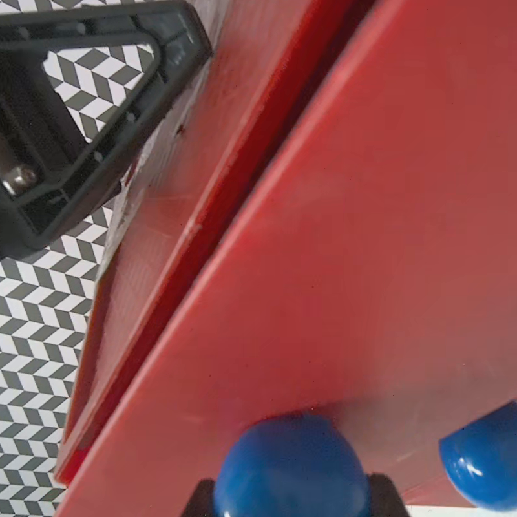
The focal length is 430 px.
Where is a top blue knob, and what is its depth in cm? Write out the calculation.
Position in the image: (289, 512)
Endpoints: (214, 512), (369, 507)
Span in the image = sqrt((369 - 214)^2 + (512 - 507)^2) = 155 px
Real span ≈ 2.8 cm
Distance from the camera = focal length * real span / span in the image = 430 * 2.8 / 155 = 7.8 cm
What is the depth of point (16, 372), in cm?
63.4
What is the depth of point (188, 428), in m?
0.096
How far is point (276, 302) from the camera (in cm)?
7.0
